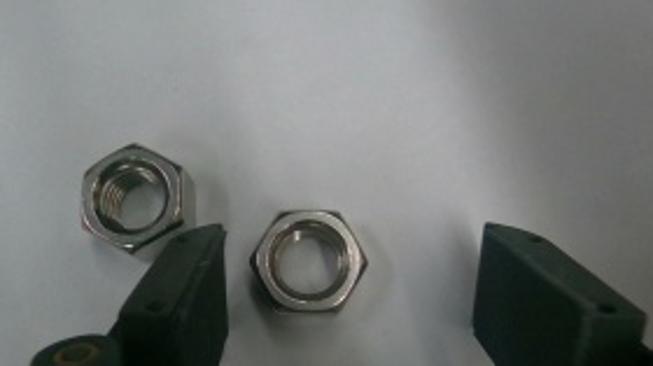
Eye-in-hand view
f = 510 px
Judging by the image, how wide do you think the shiny silver hexagonal steel nut at (320, 224) is?
2.3 cm.
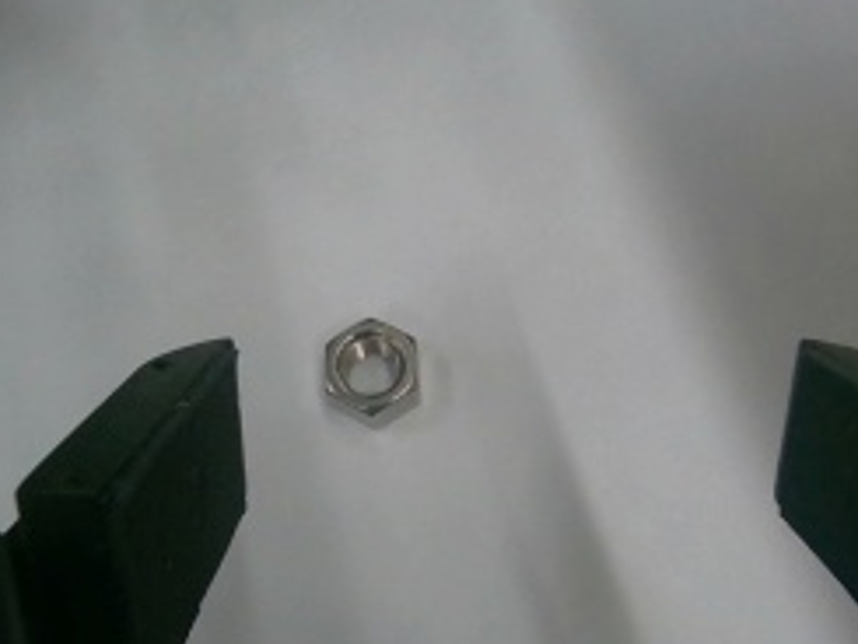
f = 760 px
Judging by the image, how wide do you think the small shiny metal nut at (372, 358) is?
2.0 cm.
